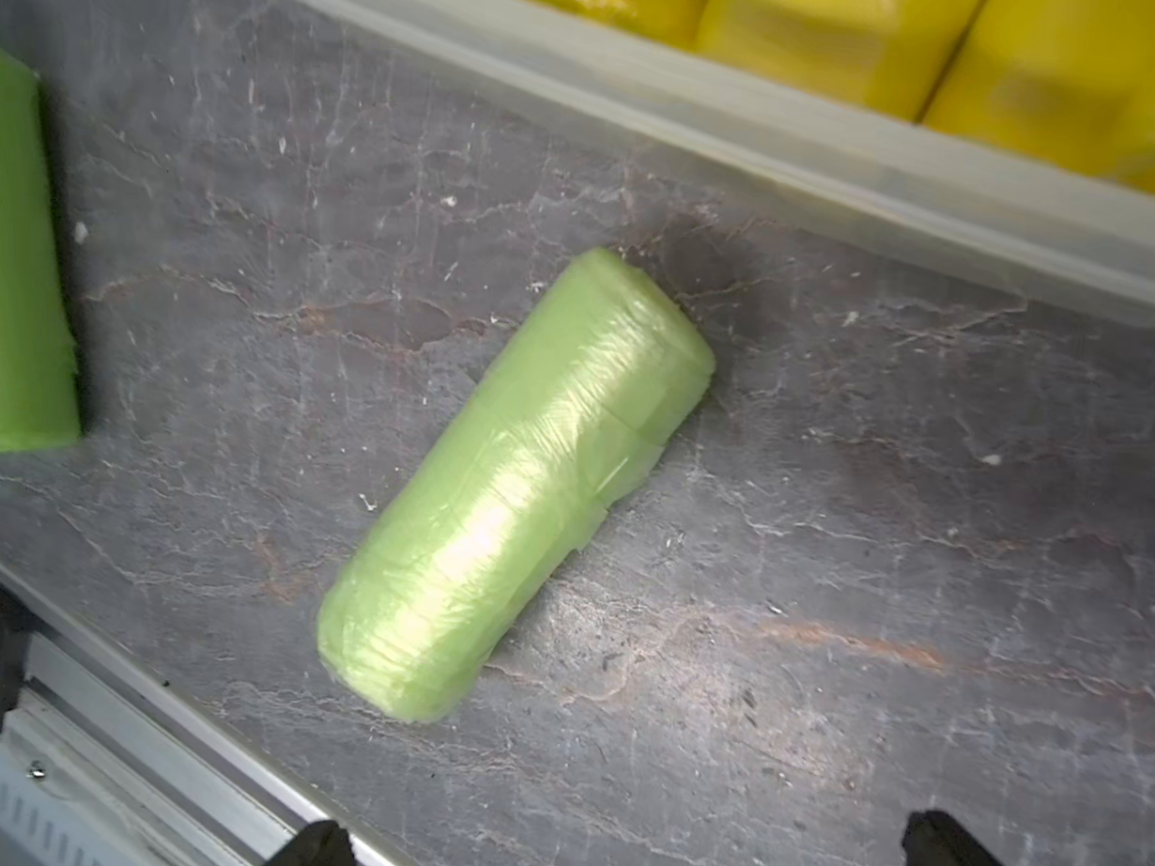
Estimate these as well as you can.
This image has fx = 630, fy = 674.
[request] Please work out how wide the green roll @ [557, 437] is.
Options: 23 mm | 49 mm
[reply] 49 mm
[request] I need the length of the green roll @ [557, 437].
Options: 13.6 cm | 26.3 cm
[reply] 13.6 cm
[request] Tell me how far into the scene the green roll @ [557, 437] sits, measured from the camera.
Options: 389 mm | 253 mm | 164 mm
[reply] 164 mm
